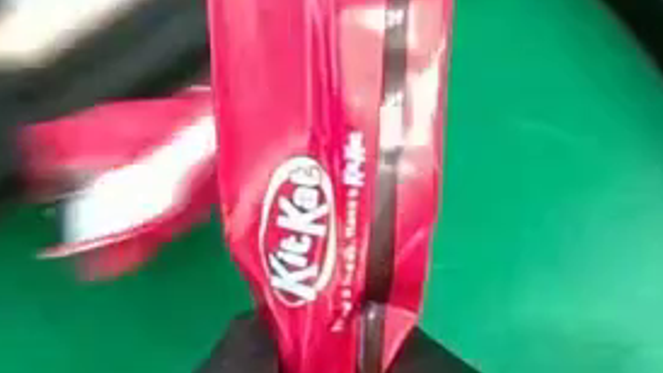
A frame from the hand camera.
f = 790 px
depth of the red candy at (339,238):
8 centimeters
range the red candy at (339,238) to the point at (127,100):
10 centimeters
camera range to the point at (204,139):
17 centimeters
range the point at (264,243) to the point at (654,136):
13 centimeters
further back: the point at (105,284) or the point at (332,163):
the point at (105,284)
